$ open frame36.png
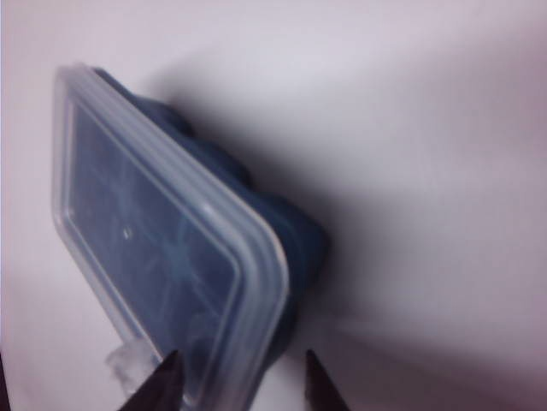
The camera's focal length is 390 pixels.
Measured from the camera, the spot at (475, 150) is 8.8 centimeters away.
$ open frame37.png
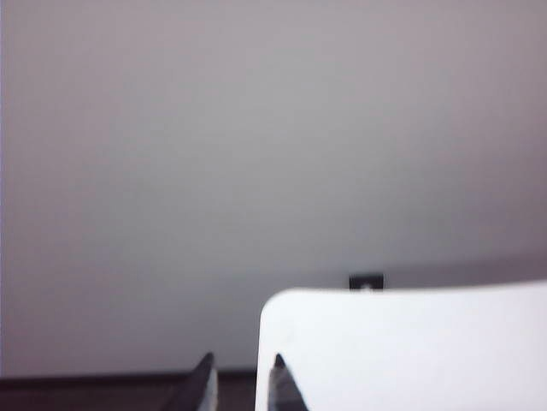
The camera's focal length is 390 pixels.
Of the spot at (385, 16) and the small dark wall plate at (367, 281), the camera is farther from the small dark wall plate at (367, 281).
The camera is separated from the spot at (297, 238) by 92.9 centimeters.
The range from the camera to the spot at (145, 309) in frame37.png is 106.5 centimeters.
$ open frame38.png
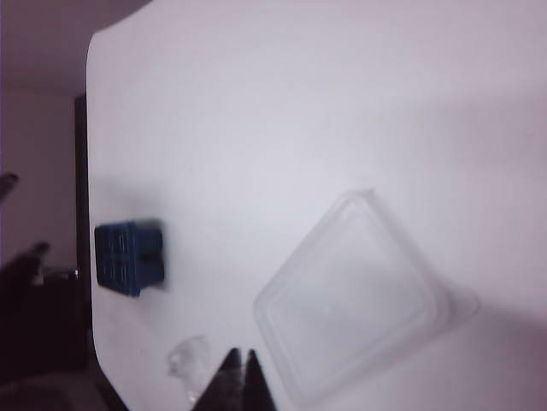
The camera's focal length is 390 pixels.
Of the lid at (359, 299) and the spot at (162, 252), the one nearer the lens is the lid at (359, 299).
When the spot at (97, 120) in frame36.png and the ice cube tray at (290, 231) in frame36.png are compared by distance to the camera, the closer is the ice cube tray at (290, 231) in frame36.png.
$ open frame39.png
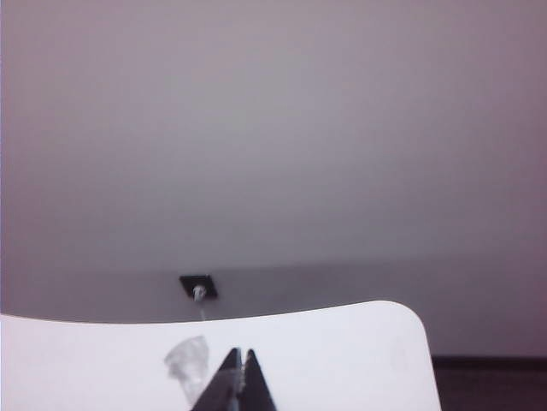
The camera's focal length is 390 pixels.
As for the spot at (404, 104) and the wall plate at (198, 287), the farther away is the wall plate at (198, 287).
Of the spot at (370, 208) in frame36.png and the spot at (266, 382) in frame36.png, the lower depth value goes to the spot at (370, 208) in frame36.png.
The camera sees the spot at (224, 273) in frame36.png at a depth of 9.5 centimeters.
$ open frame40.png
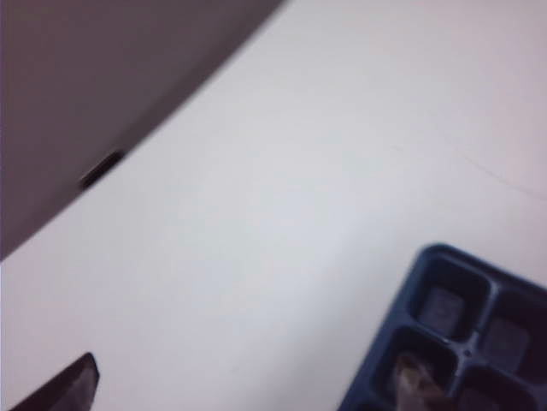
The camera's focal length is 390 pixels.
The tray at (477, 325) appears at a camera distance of 16.5 centimeters.
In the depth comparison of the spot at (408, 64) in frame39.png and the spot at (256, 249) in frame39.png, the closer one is the spot at (408, 64) in frame39.png.
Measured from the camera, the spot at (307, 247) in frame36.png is 10.2 centimeters away.
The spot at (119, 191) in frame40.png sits 26.6 centimeters from the camera.
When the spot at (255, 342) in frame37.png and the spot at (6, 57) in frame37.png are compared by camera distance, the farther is the spot at (255, 342) in frame37.png.
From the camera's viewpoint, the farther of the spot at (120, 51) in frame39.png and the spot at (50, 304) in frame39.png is the spot at (50, 304) in frame39.png.
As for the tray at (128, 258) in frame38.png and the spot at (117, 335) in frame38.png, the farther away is the spot at (117, 335) in frame38.png.
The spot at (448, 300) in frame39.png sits 93.9 centimeters from the camera.
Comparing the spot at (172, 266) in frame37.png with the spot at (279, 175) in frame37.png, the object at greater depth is the spot at (172, 266) in frame37.png.
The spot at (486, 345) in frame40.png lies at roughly 17.5 centimeters from the camera.
